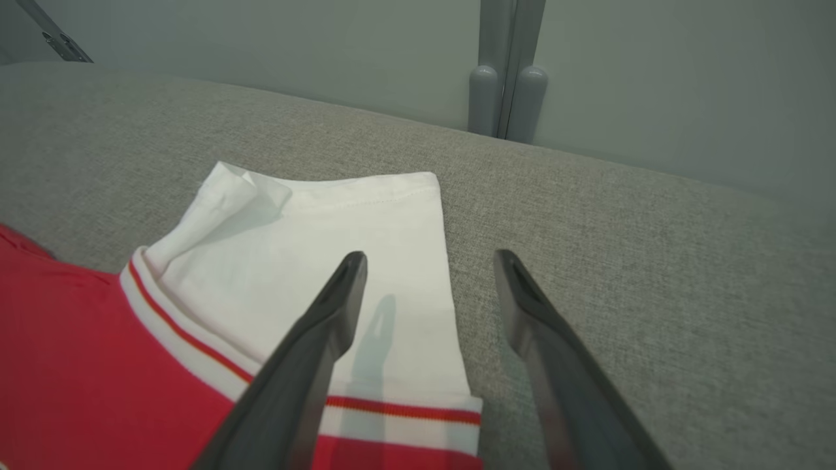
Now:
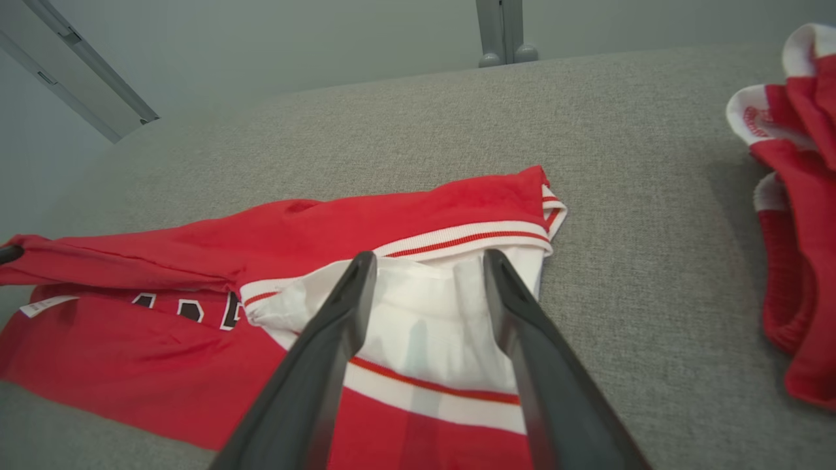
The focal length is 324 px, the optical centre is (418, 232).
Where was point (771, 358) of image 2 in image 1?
out of view
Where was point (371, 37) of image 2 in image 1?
out of view
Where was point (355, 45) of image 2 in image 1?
out of view
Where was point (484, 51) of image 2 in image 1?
[481, 59]
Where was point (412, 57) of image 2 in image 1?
[384, 38]
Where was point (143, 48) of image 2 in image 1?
out of view
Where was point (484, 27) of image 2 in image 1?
[487, 27]
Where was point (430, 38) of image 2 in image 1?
[411, 20]
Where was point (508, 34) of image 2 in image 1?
[517, 48]
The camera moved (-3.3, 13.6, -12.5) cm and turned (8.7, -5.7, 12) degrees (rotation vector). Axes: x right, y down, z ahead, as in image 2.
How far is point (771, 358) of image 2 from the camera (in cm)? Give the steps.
In image 1: out of view, so can't triangulate
Estimated depth: about 11.4 cm
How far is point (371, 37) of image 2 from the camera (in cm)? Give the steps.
In image 1: out of view, so can't triangulate
Estimated depth: about 54.3 cm
